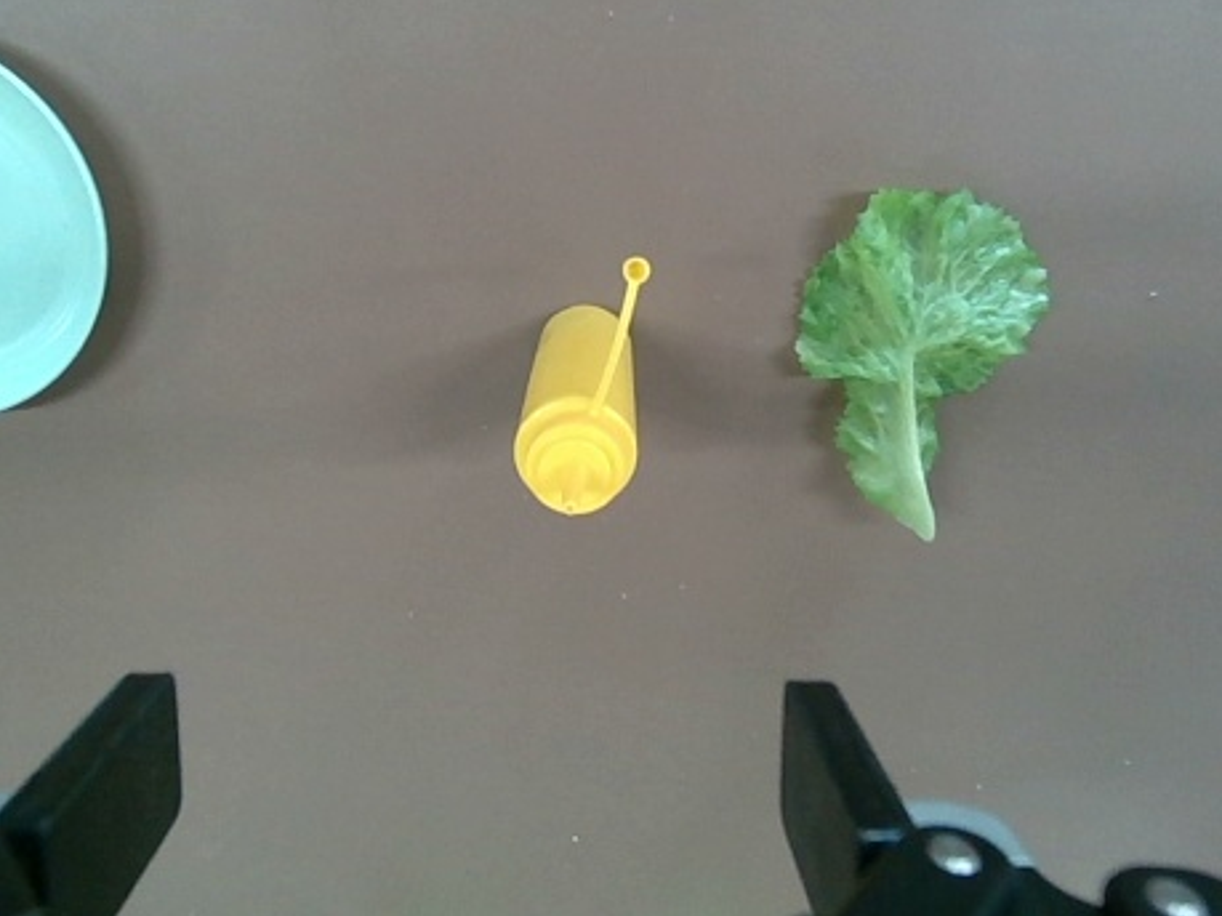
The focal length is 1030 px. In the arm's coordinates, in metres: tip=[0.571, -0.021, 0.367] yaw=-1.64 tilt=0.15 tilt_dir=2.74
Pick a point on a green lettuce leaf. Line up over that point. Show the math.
Green lettuce leaf: pixel (909, 326)
Spot straight below the gripper: (565, 258)
Gap right in the image ≈ 0.168 m
Gap up in the image ≈ -0.028 m
Image right, in the arm's axes = (cos(yaw), sin(yaw)) = (cos(-1.64), sin(-1.64)) = (-0.069, -0.998)
Image up, in the arm's axes = (-sin(yaw), cos(yaw)) = (0.998, -0.069)
Move = gap right · image right + gap up · image up = 0.168 · (-0.069, -0.998) + (-0.028) · (0.998, -0.069) = (-0.040, -0.166) m
Target = tip + move = (0.571, -0.021) + (-0.040, -0.166) = (0.531, -0.187) m
Distance to move = √((-0.040)² + (-0.166)²) = 0.171 m
Lined up already (within 0.02 m)? 0.171 ≥ 0.02, so no
